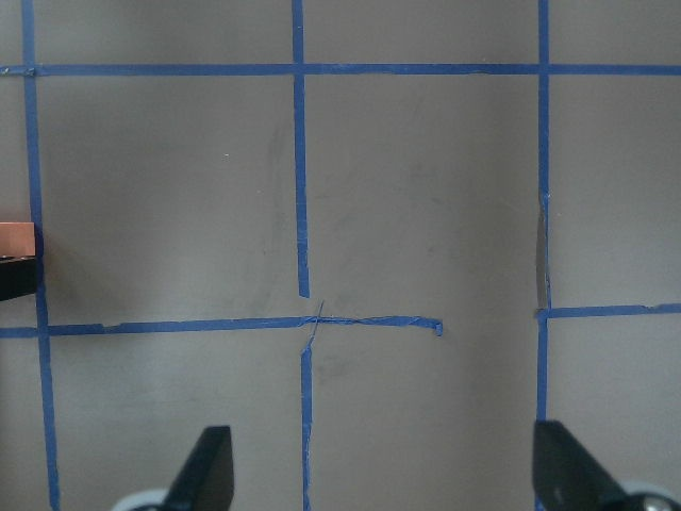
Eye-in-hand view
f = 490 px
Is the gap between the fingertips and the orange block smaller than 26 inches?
Yes.
